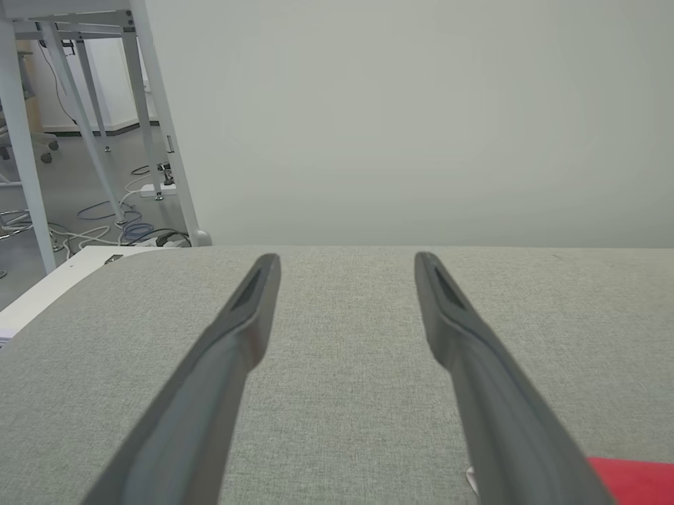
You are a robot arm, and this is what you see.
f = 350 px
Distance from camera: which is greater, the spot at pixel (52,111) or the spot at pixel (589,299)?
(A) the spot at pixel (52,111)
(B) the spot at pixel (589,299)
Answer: A
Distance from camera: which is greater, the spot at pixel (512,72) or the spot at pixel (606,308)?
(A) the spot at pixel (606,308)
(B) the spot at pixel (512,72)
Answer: B
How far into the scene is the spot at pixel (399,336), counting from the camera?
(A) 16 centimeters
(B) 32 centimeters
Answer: B
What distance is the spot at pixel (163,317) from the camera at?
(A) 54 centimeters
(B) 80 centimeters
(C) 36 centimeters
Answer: C
